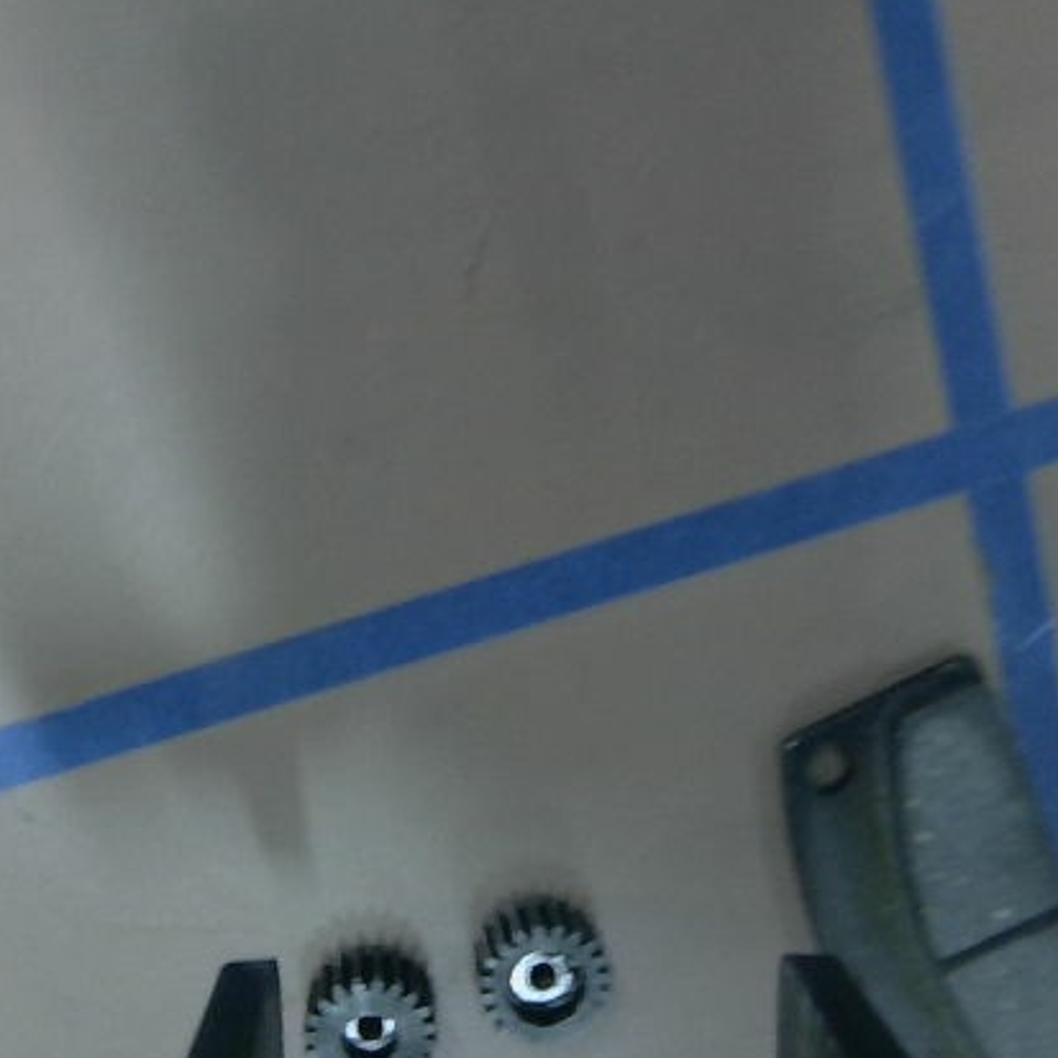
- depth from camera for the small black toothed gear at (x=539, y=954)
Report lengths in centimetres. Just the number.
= 19.7
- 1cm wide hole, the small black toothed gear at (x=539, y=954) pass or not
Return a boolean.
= false
